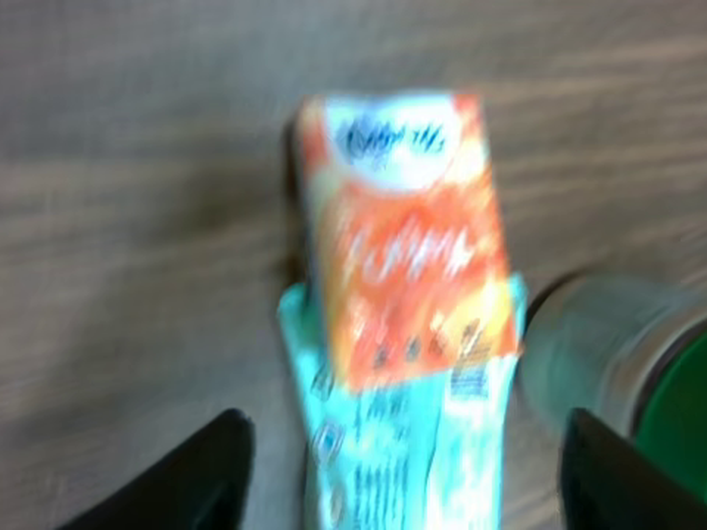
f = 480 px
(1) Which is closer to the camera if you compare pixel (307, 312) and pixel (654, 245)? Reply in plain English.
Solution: Looking at pixel (307, 312) and pixel (654, 245), what sits nearer the lens is pixel (307, 312).
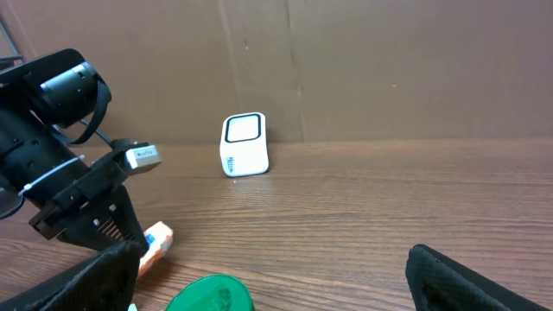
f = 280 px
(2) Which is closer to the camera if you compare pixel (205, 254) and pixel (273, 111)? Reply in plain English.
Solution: Looking at pixel (205, 254) and pixel (273, 111), what sits nearer the lens is pixel (205, 254).
